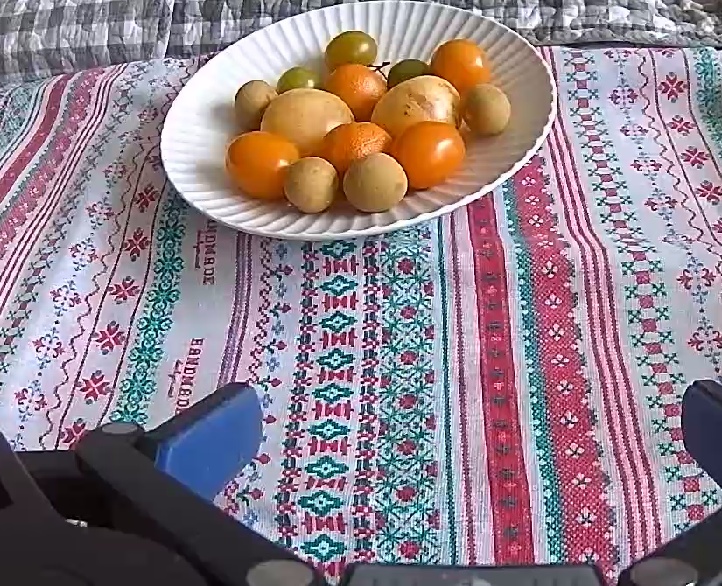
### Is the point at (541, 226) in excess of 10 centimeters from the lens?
Yes

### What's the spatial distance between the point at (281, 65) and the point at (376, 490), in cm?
27.2 centimeters

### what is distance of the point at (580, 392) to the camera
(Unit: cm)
25.1 centimeters

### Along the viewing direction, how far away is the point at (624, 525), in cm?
21.3 centimeters

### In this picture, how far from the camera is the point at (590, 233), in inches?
11.8 inches

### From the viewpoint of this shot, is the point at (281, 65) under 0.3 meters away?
No

